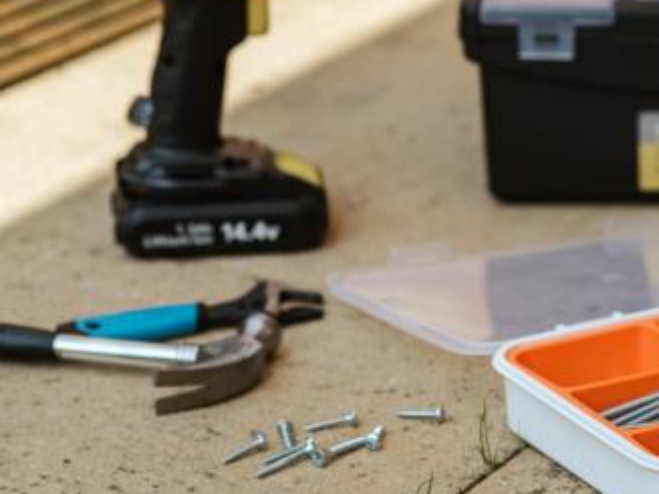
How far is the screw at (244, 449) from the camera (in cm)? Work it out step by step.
Edges: (223, 460), (268, 442)
Physical size ≈ 5.0 cm
Size in pixels = √((268 − 223)² + (460 − 442)²) = 48 px
Focal length ≈ 3340 px
Distance = focal length × physical size / size in pixels = 3340 × 5.0 / 48 = 347.9 cm
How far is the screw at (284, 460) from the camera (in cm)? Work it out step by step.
Edges: (256, 477), (319, 445)
Physical size ≈ 7.0 cm
Size in pixels = √((319 − 256)² + (477 − 445)²) = 71 px
Distance = focal length × physical size / size in pixels = 3340 × 7.0 / 71 = 329.3 cm
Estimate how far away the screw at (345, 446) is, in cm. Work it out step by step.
Edges: (314, 463), (386, 434)
Physical size ≈ 7.9 cm
Size in pixels = √((386 − 314)² + (463 − 434)²) = 78 px
Distance = focal length × physical size / size in pixels = 3340 × 7.9 / 78 = 338.3 cm
